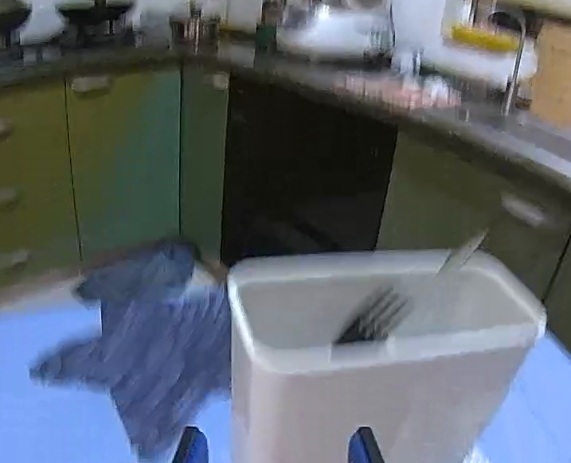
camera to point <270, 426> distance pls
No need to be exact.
0.2 m

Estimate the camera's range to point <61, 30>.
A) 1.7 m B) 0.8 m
A) 1.7 m

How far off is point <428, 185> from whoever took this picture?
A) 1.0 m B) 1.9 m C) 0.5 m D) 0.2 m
A) 1.0 m

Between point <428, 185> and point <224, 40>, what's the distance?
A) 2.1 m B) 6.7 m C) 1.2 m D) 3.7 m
C) 1.2 m

